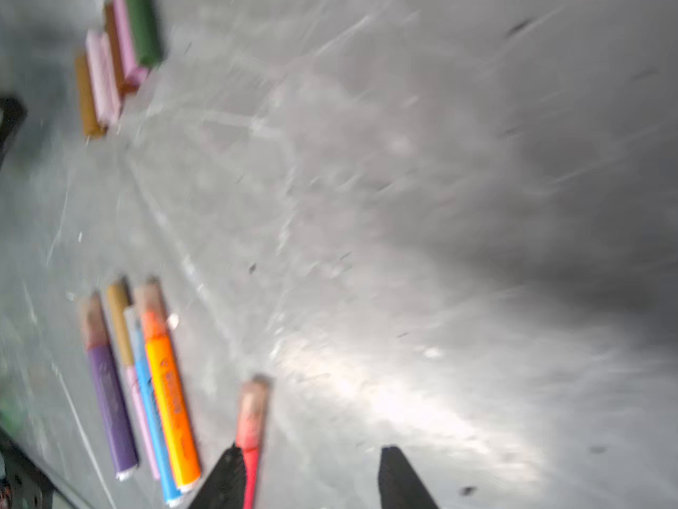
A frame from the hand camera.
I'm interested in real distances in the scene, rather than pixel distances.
Q1. Measure the straight-line distance from pixel x=100, y=393 to pixel x=133, y=496.
A1. 8.7 cm

Q2. Distance from camera: which is greater, pixel x=331, y=191 or pixel x=204, y=161?
A2. Pixel x=204, y=161

Q3. What is the depth value of pixel x=439, y=30?
A3. 16.1 cm

Q4. Is the camera more than 6.3 cm away from pixel x=667, y=318?
A4. Yes

Q5. I need to know which is nearer the camera, pixel x=423, y=292 or pixel x=133, y=496.
A5. Pixel x=423, y=292

